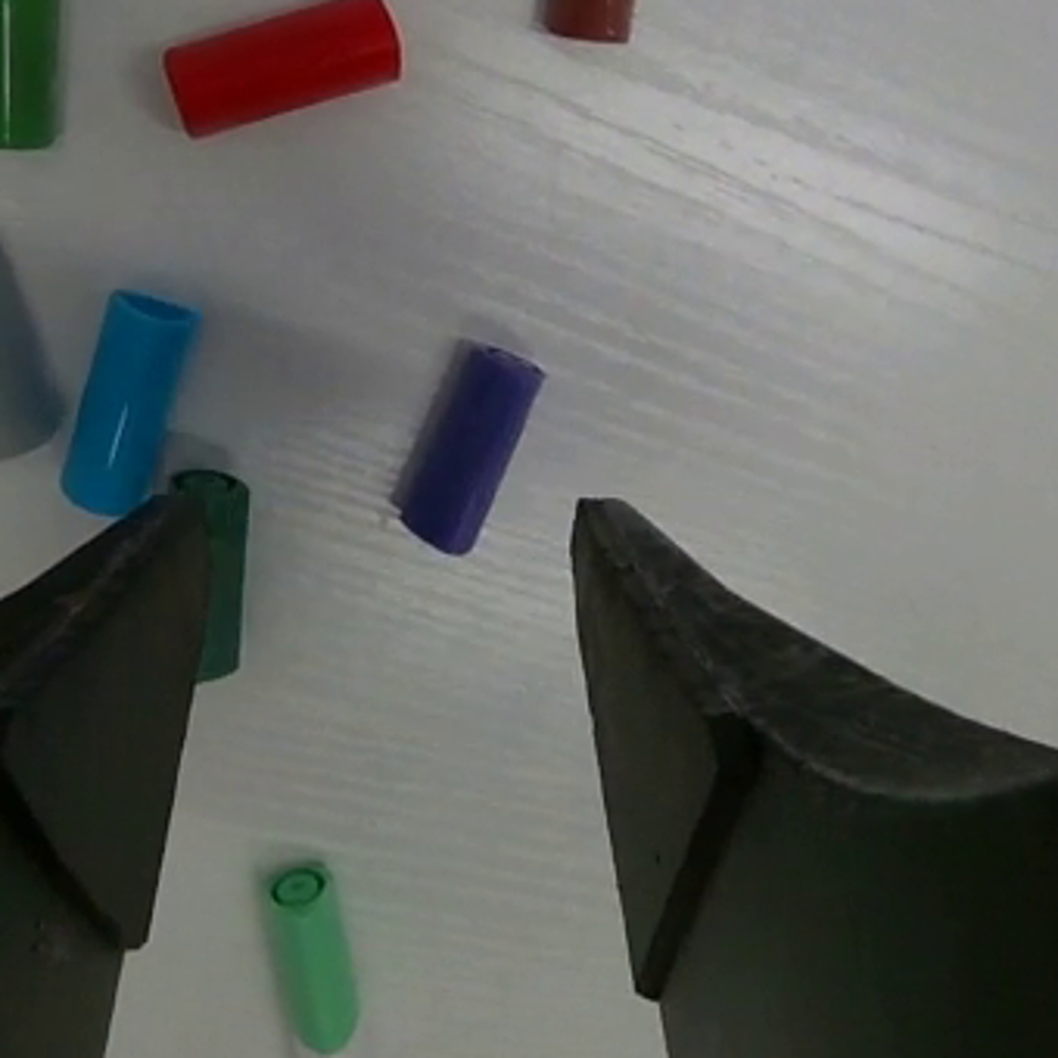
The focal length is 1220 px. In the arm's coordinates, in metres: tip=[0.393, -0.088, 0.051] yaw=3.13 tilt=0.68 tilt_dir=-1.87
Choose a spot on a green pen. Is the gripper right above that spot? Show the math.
Green pen: at (306, 913)
Spot straight below the gripper: (342, 437)
Error right in the image ≈ -0.009 m
Error up in the image ≈ -0.082 m
Image right, in the arm's axes = (cos(yaw), sin(yaw)) = (cos(3.13), sin(3.13)) = (-1.000, 0.012)
Image up, in the arm's axes = (-sin(yaw), cos(yaw)) = (-0.012, -1.000)
Move = error right × image right + error up × image up = -0.009 × (-1.000, 0.012) + (-0.082) × (-0.012, -1.000) = (0.010, 0.082) m
Target = tip + move = (0.393, -0.088) + (0.010, 0.082) = (0.403, -0.006) m
Distance to move = √(0.010² + 0.082²) = 0.083 m
Lined up (within 0.02 m)? 0.083 ≥ 0.02, so no
